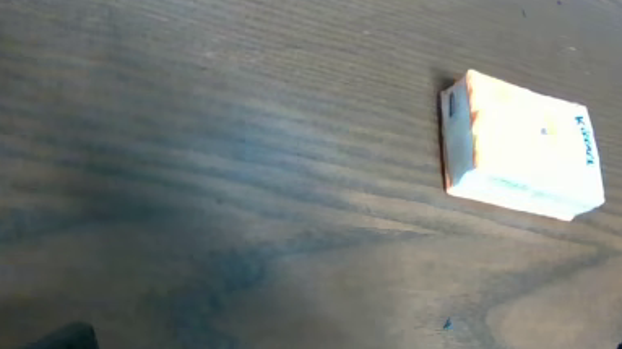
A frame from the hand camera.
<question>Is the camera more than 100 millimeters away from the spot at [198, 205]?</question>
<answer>yes</answer>
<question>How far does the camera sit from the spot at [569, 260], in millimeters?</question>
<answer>I'd estimate 239 millimeters.</answer>
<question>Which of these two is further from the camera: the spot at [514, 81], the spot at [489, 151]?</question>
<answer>The spot at [514, 81] is deeper.</answer>
